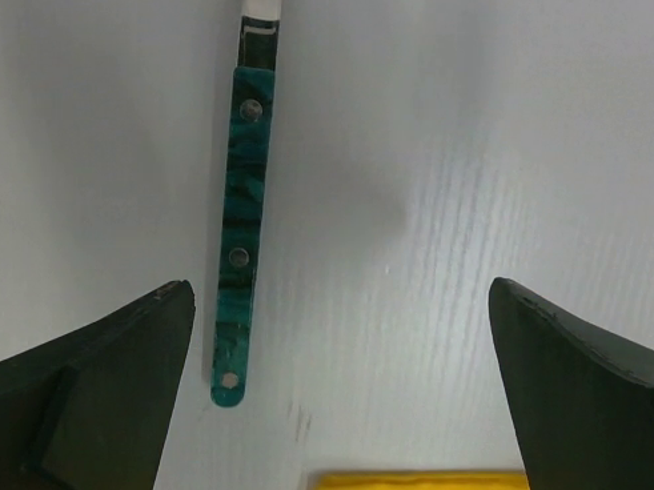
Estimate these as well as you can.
Operator: I want the one farther from the camera, pixel x=537, y=437 or pixel x=608, y=1.
Robot: Pixel x=608, y=1.
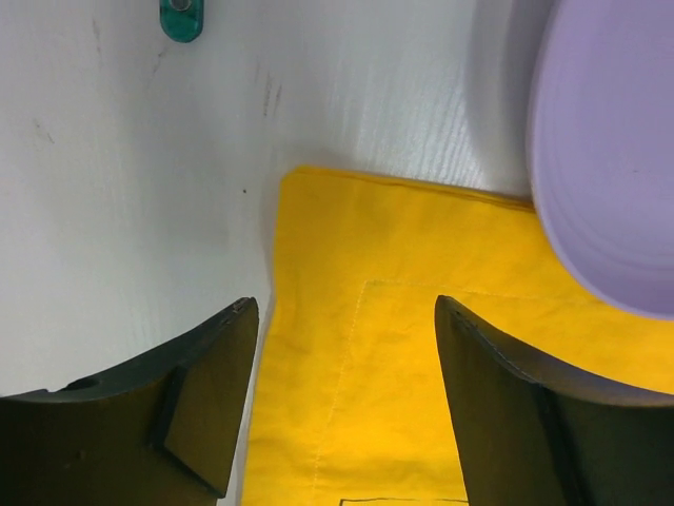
Operator: I want the one farther from the camera, pixel x=496, y=370 or pixel x=414, y=261.
Robot: Pixel x=414, y=261.
